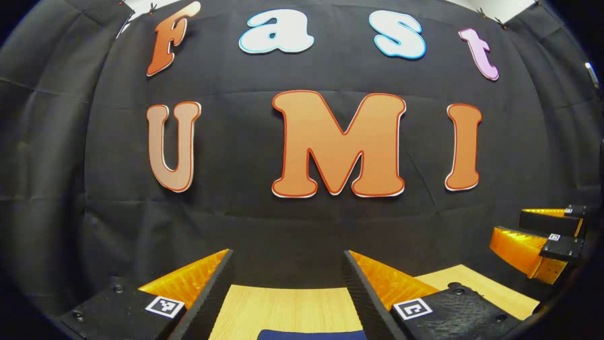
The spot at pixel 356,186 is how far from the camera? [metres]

0.580m

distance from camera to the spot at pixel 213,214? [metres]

0.615m

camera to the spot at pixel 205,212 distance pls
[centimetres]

61.6cm

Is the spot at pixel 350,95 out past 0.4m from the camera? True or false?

true

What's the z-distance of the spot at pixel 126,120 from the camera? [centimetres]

59.1cm

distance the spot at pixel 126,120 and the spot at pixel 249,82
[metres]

0.519m

